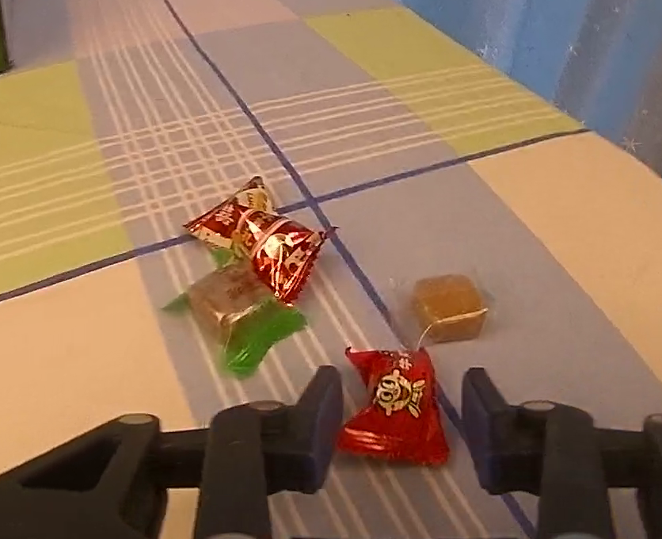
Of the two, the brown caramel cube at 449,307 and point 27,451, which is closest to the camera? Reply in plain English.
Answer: Point 27,451 is closest.
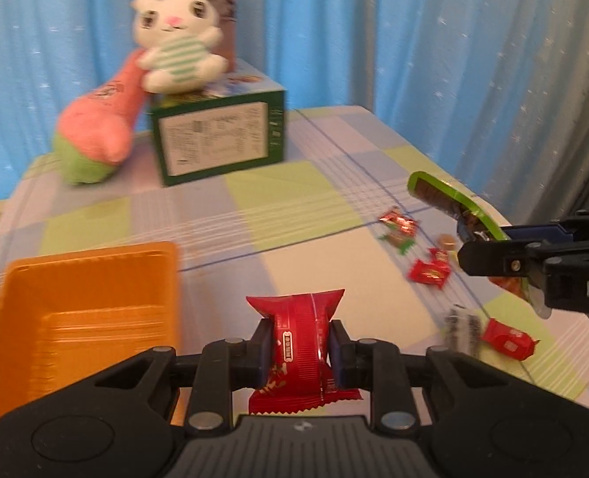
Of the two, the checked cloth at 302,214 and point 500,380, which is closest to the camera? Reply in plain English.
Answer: Point 500,380 is closest.
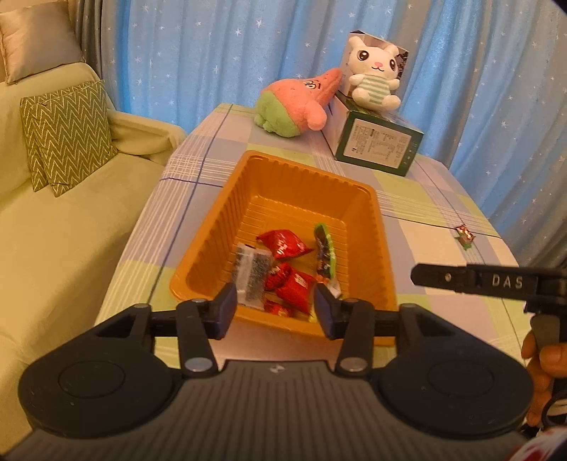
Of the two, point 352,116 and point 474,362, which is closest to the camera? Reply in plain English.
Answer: Point 474,362 is closest.
